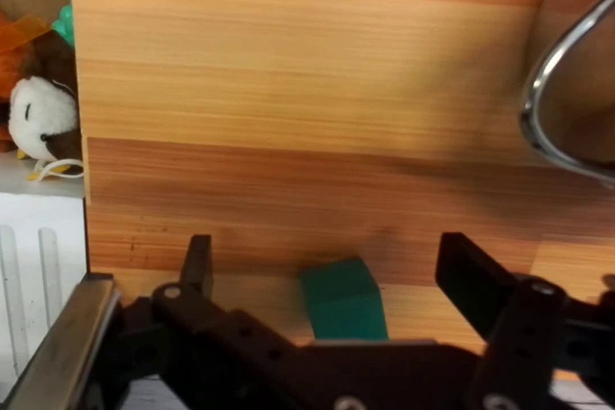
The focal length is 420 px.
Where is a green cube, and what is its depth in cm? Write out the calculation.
Pixel: (341, 295)
Endpoints: (307, 311), (380, 296)
Size in the image = sqrt((380 - 307)^2 + (311 - 296)^2) = 75 px
True size ≈ 3.0 cm
Depth = focal length * true size / size in the image = 420 * 3.0 / 75 = 16.8 cm
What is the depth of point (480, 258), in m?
0.135
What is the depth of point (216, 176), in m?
0.179
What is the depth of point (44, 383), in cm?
8.1
